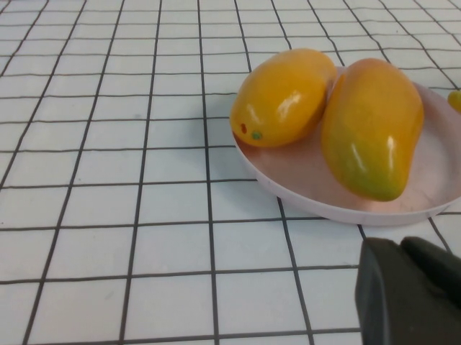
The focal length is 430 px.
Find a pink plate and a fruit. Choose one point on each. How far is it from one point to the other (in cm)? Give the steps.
Pink plate: at (306, 185), depth ≈ 30.9 cm
Fruit: at (373, 115), depth ≈ 27.5 cm
Offset in the image plane ≈ 5.7 cm
Depth offset = 30.9 - 27.5 = 3.4 cm
Straight-line distance = √(offset in the image plane² + depth offset²) = √(5.7² + 3.4²) = 6.6 cm
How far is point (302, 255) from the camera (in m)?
0.265
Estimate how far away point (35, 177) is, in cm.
31.8
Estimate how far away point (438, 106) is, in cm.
35.6
